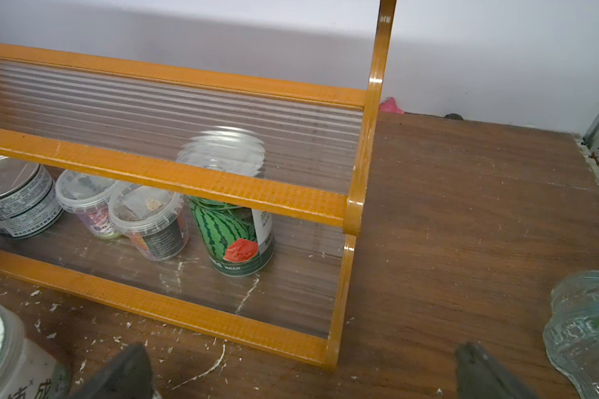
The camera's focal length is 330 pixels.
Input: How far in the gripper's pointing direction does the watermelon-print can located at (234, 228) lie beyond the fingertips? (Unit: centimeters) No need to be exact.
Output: 17 centimeters
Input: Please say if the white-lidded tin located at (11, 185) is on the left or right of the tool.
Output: left
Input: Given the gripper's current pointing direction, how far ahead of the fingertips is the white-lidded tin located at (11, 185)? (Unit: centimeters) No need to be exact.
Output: 24 centimeters
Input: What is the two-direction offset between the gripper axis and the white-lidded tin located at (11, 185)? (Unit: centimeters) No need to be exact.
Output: 30 centimeters left, then 7 centimeters down
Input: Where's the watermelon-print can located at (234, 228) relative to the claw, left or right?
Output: left
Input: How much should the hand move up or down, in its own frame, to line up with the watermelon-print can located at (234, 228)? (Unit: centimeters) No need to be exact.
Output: 8 centimeters down
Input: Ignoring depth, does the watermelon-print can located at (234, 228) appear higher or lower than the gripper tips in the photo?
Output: higher
